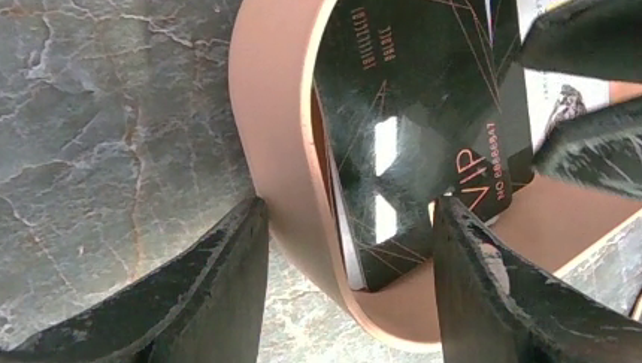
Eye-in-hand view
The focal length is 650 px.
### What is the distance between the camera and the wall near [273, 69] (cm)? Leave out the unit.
12.0

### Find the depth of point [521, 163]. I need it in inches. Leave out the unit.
7.2

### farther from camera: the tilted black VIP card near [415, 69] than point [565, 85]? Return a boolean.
false

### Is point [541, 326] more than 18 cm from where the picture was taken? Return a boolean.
false

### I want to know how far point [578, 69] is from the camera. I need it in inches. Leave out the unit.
5.9

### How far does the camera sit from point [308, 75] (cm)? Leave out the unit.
11.1

